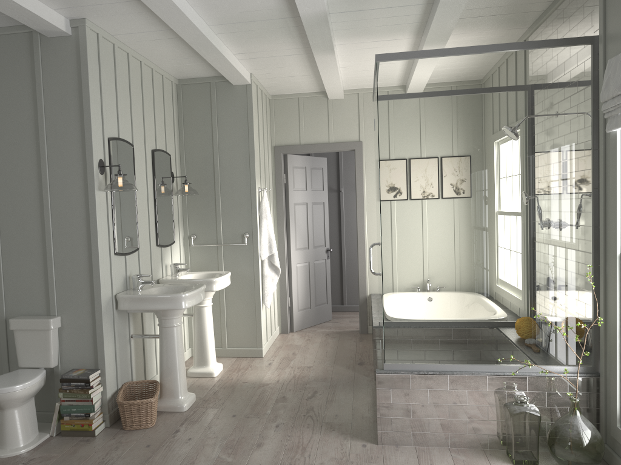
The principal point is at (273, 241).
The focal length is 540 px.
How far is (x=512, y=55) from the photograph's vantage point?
305 cm

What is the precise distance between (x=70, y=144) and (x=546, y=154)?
3.00 m

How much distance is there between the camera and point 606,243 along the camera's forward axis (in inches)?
115

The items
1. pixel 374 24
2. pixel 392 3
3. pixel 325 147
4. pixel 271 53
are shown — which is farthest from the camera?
pixel 325 147

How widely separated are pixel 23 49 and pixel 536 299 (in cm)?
366

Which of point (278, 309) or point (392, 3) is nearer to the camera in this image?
point (392, 3)

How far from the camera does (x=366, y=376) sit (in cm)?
462

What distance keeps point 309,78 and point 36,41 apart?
8.85ft

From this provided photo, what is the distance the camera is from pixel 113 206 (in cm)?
385

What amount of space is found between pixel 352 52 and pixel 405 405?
9.65 feet

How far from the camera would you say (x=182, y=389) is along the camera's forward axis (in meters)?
4.03

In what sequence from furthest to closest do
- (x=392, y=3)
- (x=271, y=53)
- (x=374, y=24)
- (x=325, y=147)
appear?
(x=325, y=147) > (x=271, y=53) > (x=374, y=24) > (x=392, y=3)

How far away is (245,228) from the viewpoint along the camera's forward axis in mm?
5281

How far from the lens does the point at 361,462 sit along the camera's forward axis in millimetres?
3064

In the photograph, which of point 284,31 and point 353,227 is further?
point 353,227

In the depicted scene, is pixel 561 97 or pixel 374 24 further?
pixel 374 24

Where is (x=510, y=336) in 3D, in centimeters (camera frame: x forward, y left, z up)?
(315, -139, -57)

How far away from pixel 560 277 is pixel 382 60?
1625 mm

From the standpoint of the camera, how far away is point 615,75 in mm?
2660

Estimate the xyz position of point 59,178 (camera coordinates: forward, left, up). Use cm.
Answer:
(367, 146, 43)

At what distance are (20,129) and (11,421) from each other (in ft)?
6.34

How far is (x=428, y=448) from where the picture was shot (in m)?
3.21

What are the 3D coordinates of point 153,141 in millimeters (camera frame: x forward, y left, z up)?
(4663, 1042, 862)
